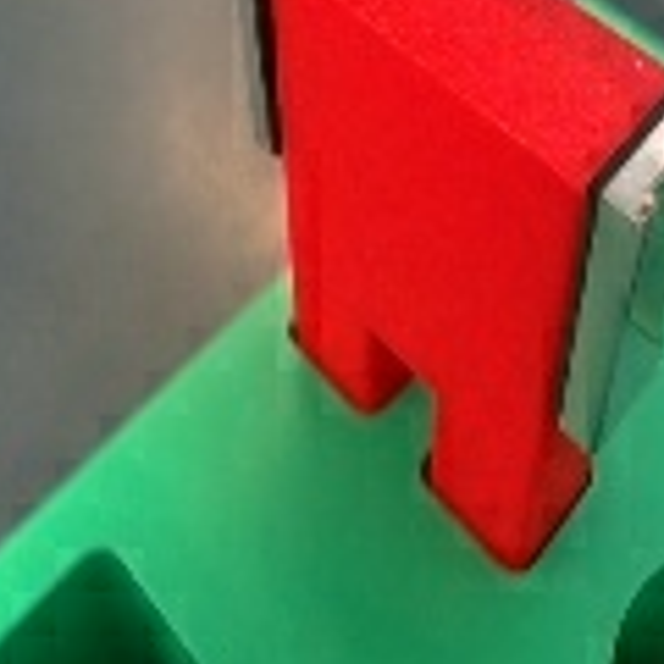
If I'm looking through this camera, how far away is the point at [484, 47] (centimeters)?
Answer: around 11.8 centimeters
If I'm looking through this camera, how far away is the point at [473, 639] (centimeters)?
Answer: around 15.2 centimeters
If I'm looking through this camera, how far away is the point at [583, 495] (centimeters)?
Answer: around 16.5 centimeters
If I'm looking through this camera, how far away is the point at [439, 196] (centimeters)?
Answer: around 12.6 centimeters
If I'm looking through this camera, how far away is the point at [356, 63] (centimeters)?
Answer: around 12.7 centimeters
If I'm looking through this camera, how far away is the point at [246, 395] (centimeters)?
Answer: around 17.8 centimeters
